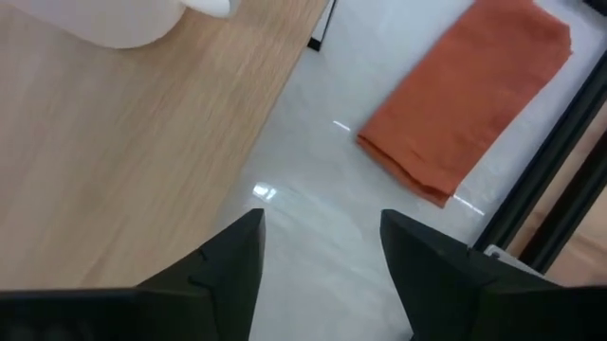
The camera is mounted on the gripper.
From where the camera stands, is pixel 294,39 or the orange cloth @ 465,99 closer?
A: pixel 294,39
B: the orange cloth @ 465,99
A
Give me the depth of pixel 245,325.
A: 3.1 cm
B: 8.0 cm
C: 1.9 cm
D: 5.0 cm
B
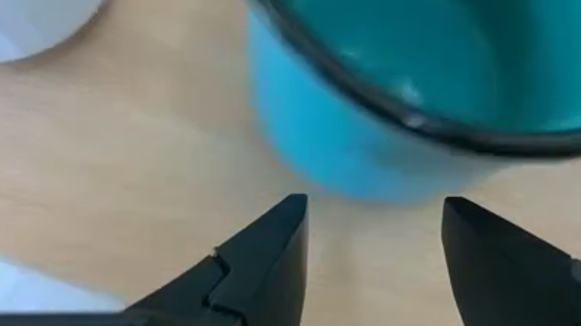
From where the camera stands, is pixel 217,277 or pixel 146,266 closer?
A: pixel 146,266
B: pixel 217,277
B
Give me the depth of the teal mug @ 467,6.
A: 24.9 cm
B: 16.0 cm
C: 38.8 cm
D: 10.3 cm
B
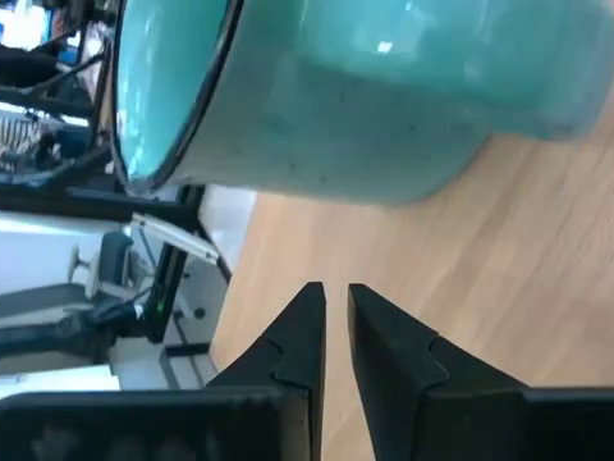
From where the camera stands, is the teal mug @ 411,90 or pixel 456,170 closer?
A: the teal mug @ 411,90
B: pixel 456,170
A
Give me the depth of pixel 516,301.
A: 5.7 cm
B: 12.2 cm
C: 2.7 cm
B
